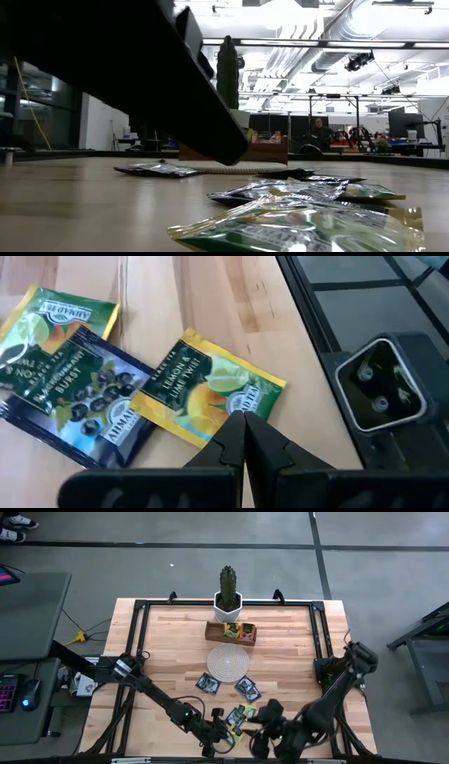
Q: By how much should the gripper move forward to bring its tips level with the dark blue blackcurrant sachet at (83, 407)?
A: 1.6 cm.
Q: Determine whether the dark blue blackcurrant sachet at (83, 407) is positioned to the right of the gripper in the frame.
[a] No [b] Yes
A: [a] No
